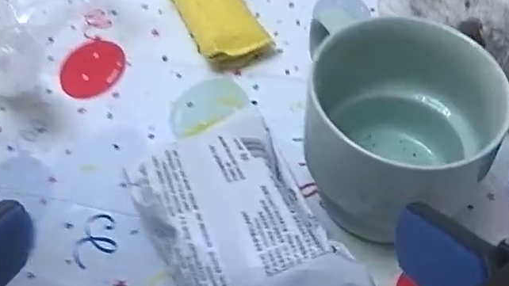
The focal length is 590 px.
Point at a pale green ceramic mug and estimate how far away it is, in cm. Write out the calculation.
Pixel: (407, 115)
Endpoints: (368, 239), (424, 20)
Apparent size = sqrt((424 - 368)^2 + (239 - 20)^2) = 226 px
True size: about 10.2 cm
Depth = focal length * true size / apparent size = 590 * 10.2 / 226 = 26.6 cm
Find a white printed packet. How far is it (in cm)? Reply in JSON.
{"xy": [258, 272], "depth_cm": 21.2}
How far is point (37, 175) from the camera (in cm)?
30.5
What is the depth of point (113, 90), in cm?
34.7
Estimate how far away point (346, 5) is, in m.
0.39
